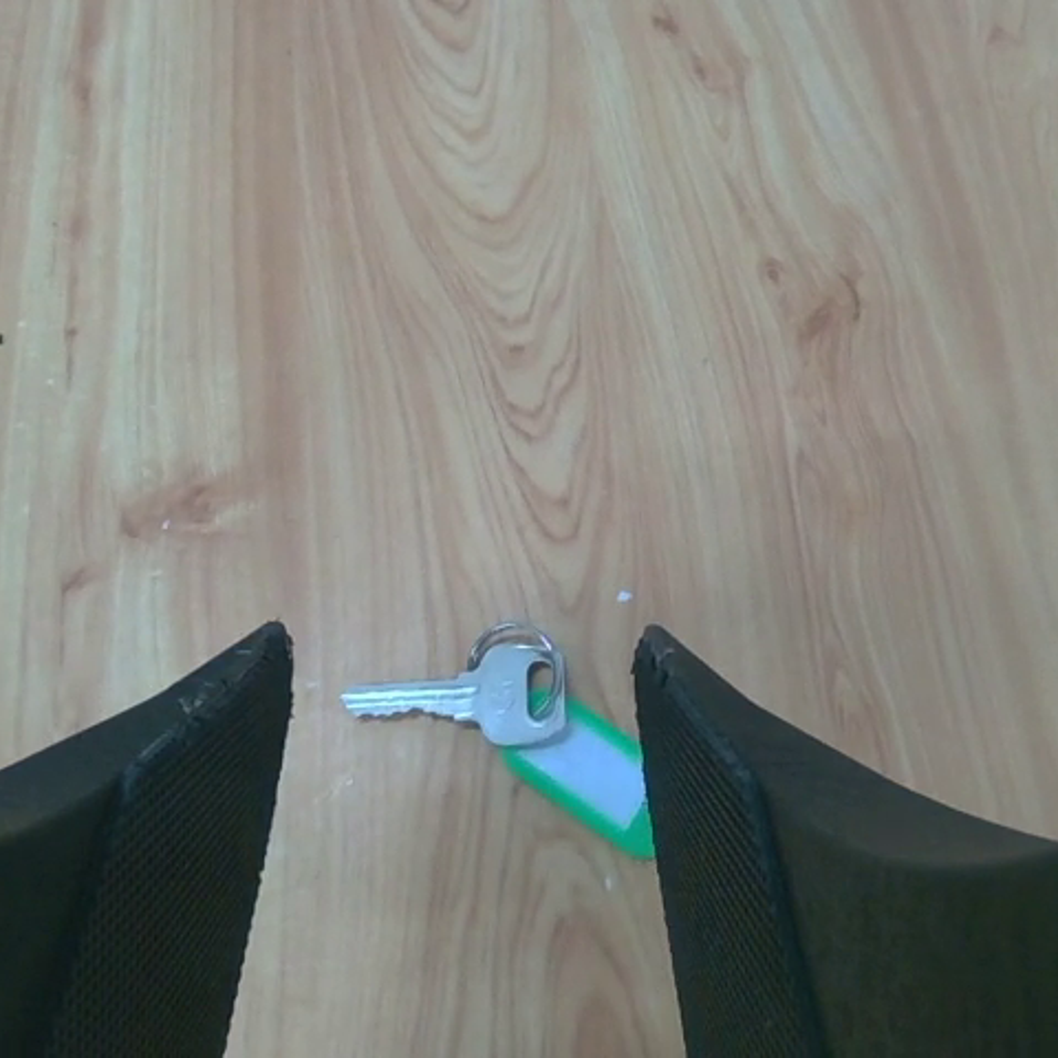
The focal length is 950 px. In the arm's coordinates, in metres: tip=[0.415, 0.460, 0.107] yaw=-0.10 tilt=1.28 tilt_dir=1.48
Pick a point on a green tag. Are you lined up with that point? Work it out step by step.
Green tag: pixel (580, 765)
Spot straight below the gripper: (480, 737)
Offset right in the picture ≈ 0.023 m
Offset up in the picture ≈ -0.007 m
Picture right, in the arm's axes = (cos(yaw), sin(yaw)) = (cos(-0.10), sin(-0.10)) = (0.995, -0.100)
Picture up, in the arm's axes = (-sin(yaw), cos(yaw)) = (0.100, 0.995)
Move = offset right * picture right + offset up * picture up = 0.023 * (0.995, -0.100) + (-0.007) * (0.100, 0.995) = (0.022, -0.009) m
New position = tip + move = (0.415, 0.460) + (0.022, -0.009) = (0.437, 0.451) m
Length of the move = sqrt(0.022^2 + (-0.009)^2) = 0.024 m
Lined up (within 0.02 m)? 0.024 >= 0.02, so no
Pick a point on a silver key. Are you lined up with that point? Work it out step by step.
Silver key: pixel (483, 699)
Spot straight below the gripper: (480, 737)
Offset right in the picture ≈ 0.001 m
Offset up in the picture ≈ 0.009 m
Picture right, in the arm's axes = (cos(yaw), sin(yaw)) = (cos(-0.10), sin(-0.10)) = (0.995, -0.100)
Picture up, in the arm's axes = (-sin(yaw), cos(yaw)) = (0.100, 0.995)
Move = offset right * picture right + offset up * picture up = 0.001 * (0.995, -0.100) + 0.009 * (0.100, 0.995) = (0.002, 0.009) m
New position = tip + move = (0.415, 0.460) + (0.002, 0.009) = (0.417, 0.469) m
Length of the move = sqrt(0.002^2 + 0.009^2) = 0.009 m
Lined up (within 0.02 m)? 0.009 < 0.02, so yes
